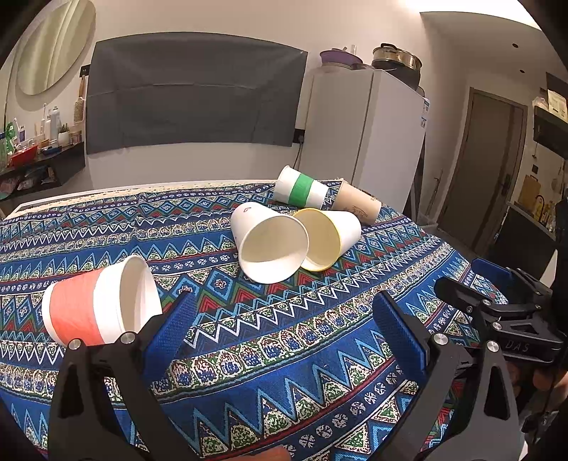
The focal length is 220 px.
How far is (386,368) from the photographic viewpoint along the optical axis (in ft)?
0.481

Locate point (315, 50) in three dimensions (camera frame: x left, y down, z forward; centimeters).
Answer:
(-18.6, -106.6, 95.4)

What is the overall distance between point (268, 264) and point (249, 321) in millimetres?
85

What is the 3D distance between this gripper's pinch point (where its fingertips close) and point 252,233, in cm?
8.3

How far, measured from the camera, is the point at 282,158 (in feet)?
4.078

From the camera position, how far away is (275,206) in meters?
0.413

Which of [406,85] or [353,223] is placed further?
[406,85]

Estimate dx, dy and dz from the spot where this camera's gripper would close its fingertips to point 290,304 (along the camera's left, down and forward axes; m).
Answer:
(-0.007, 0.037, 0.074)

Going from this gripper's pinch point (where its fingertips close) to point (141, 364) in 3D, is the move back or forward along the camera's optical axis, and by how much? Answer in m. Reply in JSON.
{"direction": "back", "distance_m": 0.076}

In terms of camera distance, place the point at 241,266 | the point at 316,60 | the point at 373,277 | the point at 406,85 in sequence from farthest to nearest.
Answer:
the point at 316,60, the point at 406,85, the point at 373,277, the point at 241,266

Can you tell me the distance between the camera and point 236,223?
0.783 feet

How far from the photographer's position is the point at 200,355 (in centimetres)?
13.9

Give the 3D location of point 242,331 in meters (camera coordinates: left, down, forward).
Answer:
(0.034, 0.084, 0.167)

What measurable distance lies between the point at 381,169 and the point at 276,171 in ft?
2.003

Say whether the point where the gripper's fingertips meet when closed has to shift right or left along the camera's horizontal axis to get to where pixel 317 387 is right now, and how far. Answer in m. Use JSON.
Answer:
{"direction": "right", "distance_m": 0.026}

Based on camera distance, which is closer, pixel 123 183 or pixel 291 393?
pixel 291 393

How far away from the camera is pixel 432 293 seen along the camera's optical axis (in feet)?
0.800

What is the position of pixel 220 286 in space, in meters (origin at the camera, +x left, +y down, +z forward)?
(0.064, 0.056, 0.211)

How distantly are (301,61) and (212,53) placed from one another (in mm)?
502

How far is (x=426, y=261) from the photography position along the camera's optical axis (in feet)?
1.049

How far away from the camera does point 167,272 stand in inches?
8.28

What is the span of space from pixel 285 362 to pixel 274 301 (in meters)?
0.068

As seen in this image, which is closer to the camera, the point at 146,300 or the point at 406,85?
the point at 146,300

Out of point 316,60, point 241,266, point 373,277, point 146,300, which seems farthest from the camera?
point 316,60

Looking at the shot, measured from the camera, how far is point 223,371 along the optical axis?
0.434ft

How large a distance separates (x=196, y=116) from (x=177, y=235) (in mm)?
894

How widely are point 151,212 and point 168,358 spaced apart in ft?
1.018
